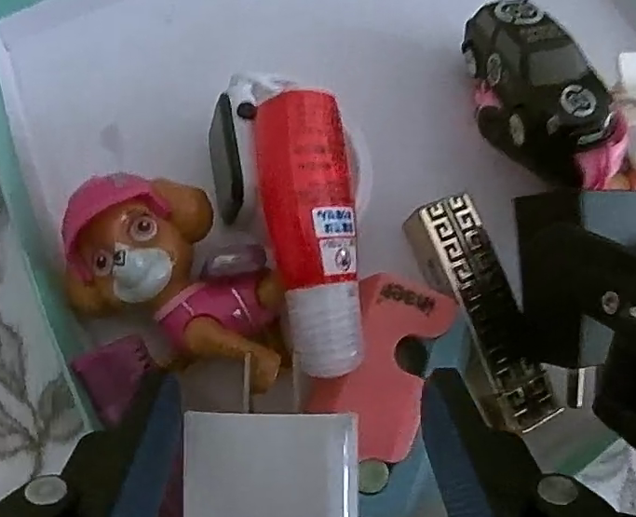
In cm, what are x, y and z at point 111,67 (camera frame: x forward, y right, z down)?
(19.3, -7.6, -7.0)

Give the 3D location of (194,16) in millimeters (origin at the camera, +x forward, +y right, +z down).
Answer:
(204, -48, -93)

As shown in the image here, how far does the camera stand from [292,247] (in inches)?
5.53

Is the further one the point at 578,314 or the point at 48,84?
the point at 48,84

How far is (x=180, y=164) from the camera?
186mm

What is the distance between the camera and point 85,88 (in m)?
0.189

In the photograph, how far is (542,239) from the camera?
143mm

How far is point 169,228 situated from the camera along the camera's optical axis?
0.149 m

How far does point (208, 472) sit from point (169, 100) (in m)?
0.129

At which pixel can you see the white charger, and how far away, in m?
(267, 501), 0.120 m

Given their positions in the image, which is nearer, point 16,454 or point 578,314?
point 578,314

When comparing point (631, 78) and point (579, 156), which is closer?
point (579, 156)

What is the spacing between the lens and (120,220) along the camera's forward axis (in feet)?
0.474

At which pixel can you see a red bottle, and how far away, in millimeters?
(307,203), 140 millimeters

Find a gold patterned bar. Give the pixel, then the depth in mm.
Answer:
(485, 314), 170 mm

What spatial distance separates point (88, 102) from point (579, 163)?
6.64 inches

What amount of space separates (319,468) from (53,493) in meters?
0.064

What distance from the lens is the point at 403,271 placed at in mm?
187

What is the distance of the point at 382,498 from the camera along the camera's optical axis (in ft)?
0.489

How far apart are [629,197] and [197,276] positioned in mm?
127
